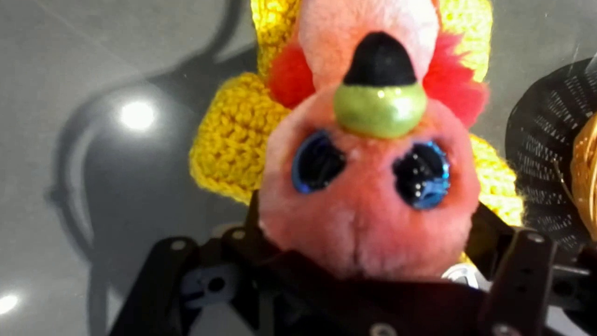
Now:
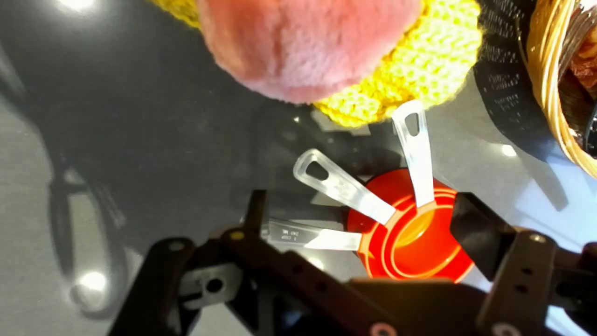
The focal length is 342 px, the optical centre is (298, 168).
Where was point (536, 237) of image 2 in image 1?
on the gripper
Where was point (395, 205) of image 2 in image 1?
out of view
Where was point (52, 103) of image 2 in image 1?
[110, 266]
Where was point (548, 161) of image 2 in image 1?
out of view
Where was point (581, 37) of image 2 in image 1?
out of view
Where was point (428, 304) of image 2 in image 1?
on the gripper
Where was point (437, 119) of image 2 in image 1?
hidden
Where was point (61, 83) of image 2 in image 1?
[121, 247]
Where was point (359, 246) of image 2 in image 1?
out of view
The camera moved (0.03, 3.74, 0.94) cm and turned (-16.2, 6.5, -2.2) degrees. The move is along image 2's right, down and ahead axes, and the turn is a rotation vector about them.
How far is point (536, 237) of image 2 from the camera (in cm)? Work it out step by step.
In image 1: it moves with the camera, so can't triangulate
Depth by eye ≈ 11.8 cm
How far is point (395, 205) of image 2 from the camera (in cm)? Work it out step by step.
In image 1: out of view, so can't triangulate
Depth by eye ≈ 21.9 cm
